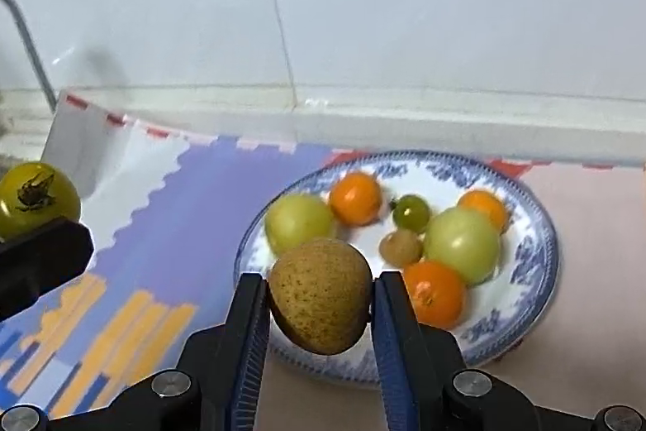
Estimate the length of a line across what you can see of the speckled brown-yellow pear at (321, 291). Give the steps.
Real span ≈ 2.7 cm
Opposite edges: (314, 239), (331, 354)
Span in the image = sqrt((331 - 314)^2 + (354 - 239)^2) = 116 px
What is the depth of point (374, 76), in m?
0.424
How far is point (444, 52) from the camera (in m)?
0.389
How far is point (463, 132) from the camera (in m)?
0.404
